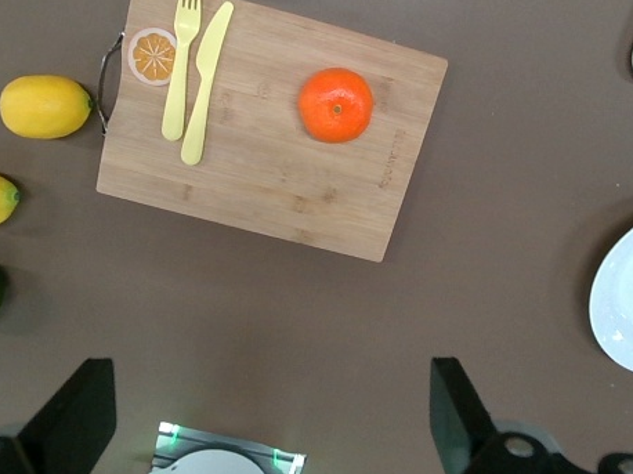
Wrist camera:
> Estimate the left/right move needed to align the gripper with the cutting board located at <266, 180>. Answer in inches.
1.5 left
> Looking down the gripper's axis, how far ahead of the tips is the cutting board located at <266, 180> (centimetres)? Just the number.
42.6
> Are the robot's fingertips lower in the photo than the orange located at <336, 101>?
yes
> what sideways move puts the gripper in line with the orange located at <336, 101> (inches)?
1.4 right
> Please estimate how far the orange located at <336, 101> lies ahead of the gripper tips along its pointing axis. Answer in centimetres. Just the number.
35.2
